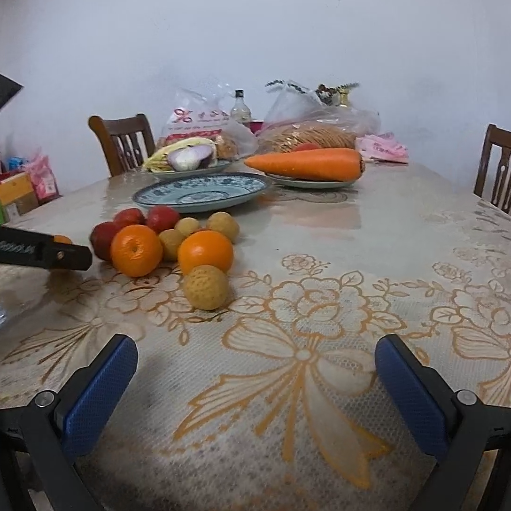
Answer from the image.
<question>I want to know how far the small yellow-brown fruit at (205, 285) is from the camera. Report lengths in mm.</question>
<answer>Depth: 147 mm.</answer>
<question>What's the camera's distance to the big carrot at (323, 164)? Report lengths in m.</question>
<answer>Close to 0.360 m.</answer>
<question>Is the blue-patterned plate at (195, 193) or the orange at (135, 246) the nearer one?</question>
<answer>Going with the orange.</answer>
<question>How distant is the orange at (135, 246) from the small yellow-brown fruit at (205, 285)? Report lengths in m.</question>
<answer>Estimated: 0.063 m.</answer>
